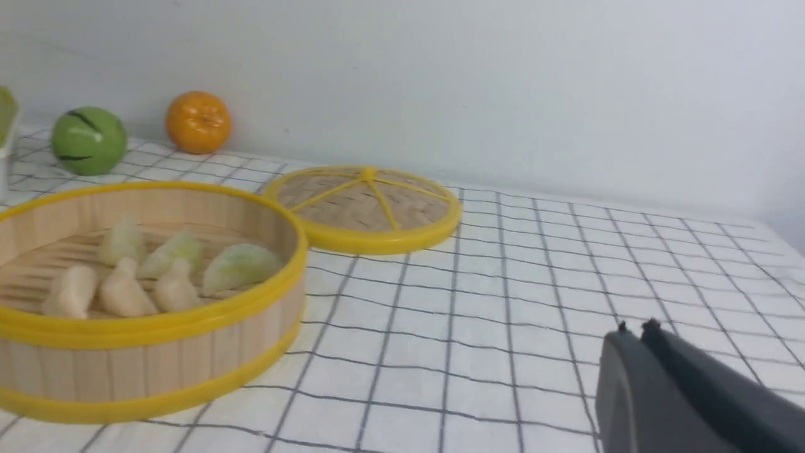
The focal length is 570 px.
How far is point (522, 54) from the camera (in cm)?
66.9
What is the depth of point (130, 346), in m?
0.312
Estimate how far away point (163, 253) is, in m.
0.415
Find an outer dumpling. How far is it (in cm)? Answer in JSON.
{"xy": [247, 263], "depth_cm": 42.4}
